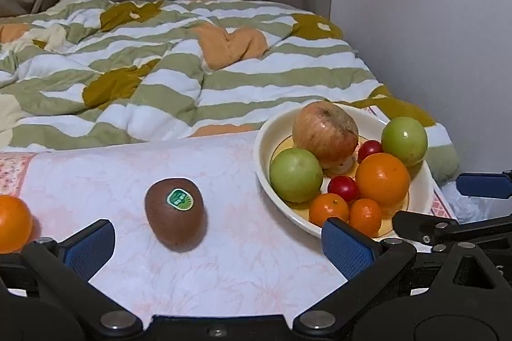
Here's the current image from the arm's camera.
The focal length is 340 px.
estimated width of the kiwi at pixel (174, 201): 2.0 in.
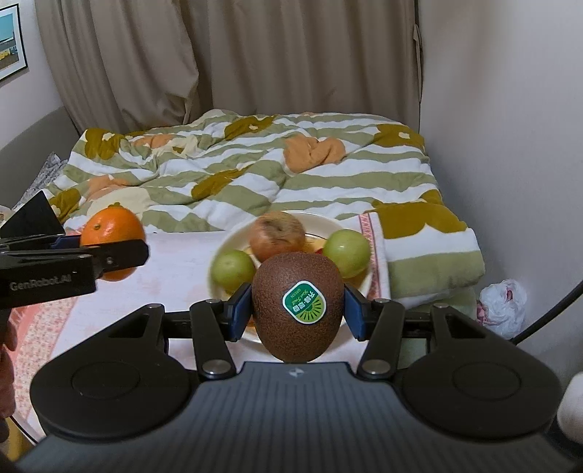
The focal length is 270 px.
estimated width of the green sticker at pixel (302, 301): 0.7 in.
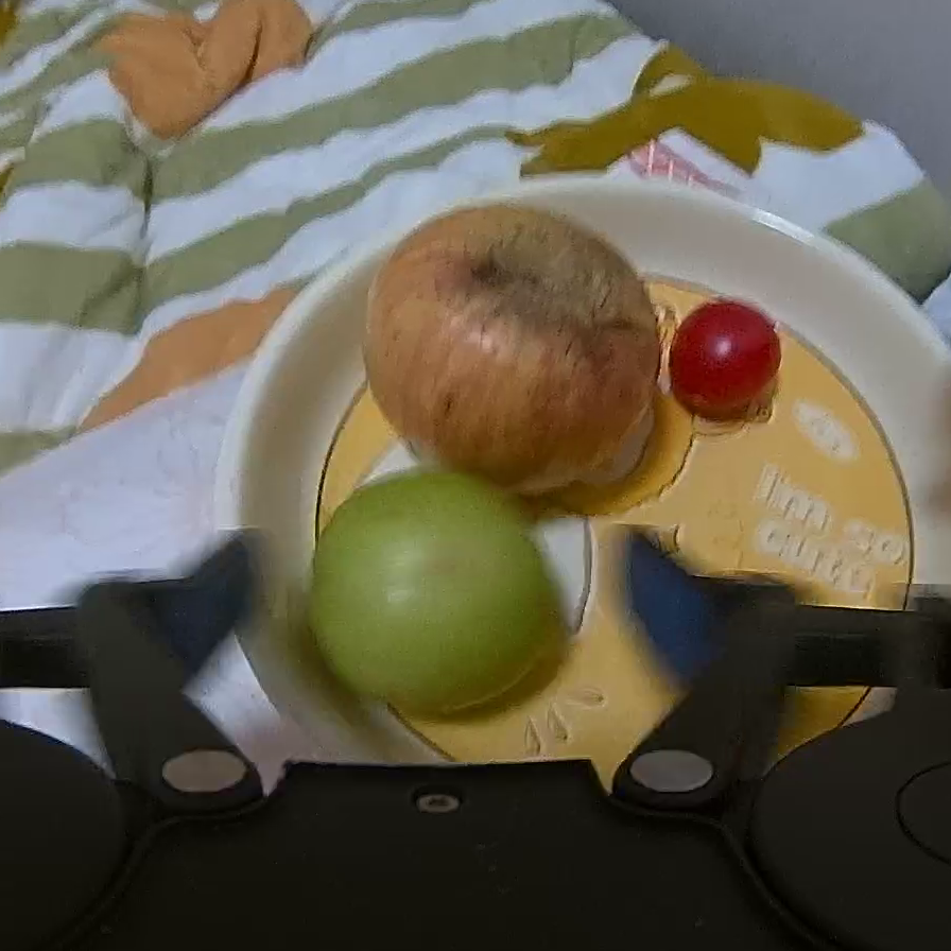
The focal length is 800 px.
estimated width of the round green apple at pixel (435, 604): 1.9 in.
